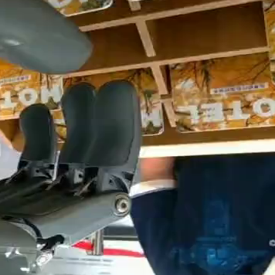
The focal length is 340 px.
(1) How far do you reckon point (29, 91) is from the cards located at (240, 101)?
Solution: 105 millimetres
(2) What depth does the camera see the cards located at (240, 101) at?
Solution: 173 millimetres
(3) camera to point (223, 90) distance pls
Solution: 174 millimetres
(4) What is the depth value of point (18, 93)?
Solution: 166 millimetres
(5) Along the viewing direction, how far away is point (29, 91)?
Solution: 166 millimetres
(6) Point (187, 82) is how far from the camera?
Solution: 176 millimetres
